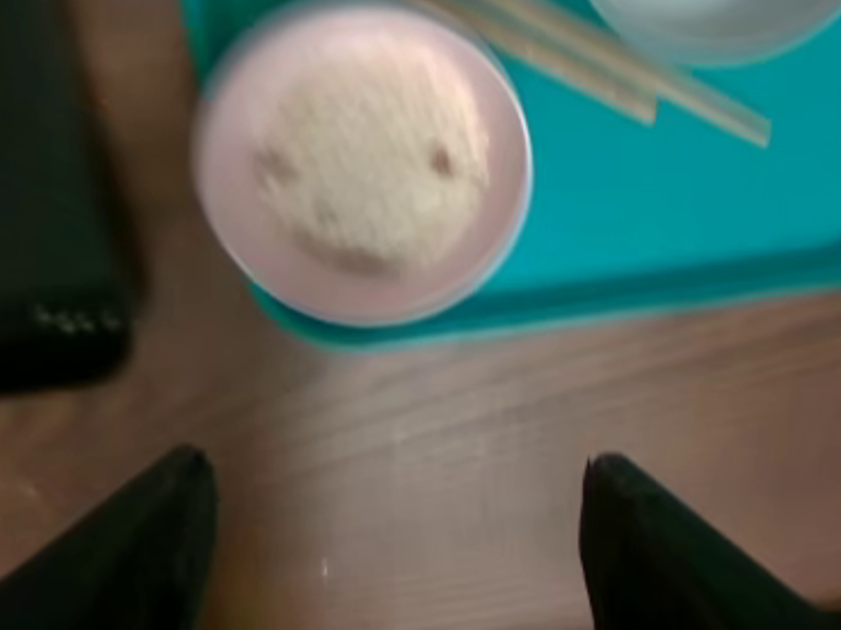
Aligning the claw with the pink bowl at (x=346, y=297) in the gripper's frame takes 22 mm left and 88 mm down.
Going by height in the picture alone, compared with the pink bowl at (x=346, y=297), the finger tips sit lower.
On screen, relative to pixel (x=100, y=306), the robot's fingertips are lower.
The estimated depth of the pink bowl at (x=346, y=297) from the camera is 301 mm.
